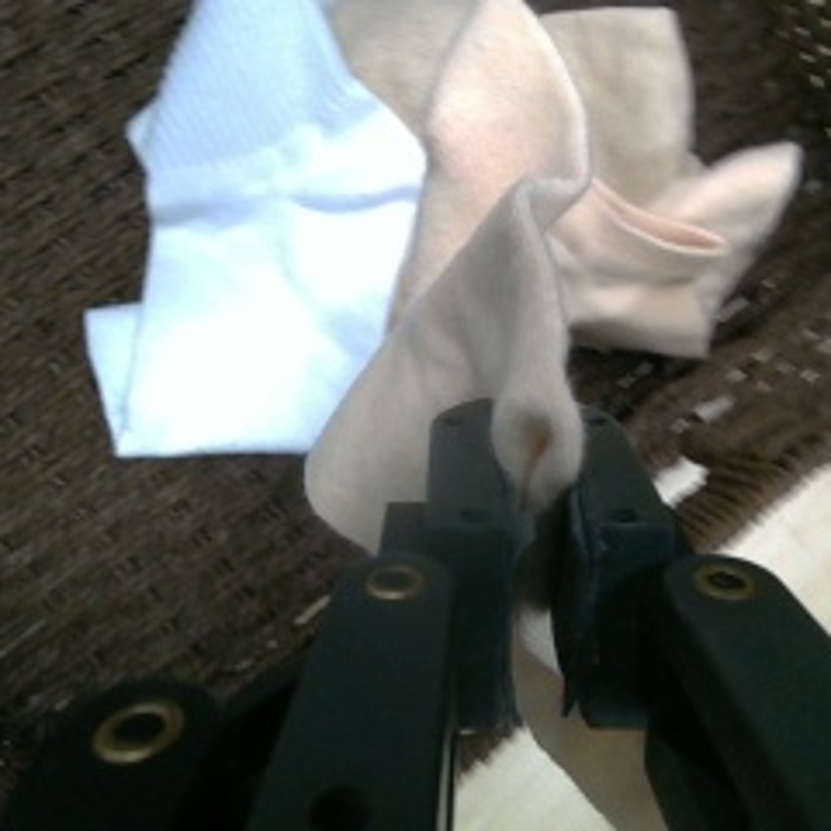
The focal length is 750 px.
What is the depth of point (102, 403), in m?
0.245
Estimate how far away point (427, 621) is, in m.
0.066
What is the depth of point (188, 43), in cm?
22.0
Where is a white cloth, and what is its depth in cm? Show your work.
Location: (282, 161)
Edge pixels: (149, 213), (396, 269)
Apparent size = √((396 - 149)² + (269 - 213)²) = 253 px
Physical size ≈ 7.9 cm
Distance = focal length × physical size / apparent size = 750 × 7.9 / 253 = 23.4 cm
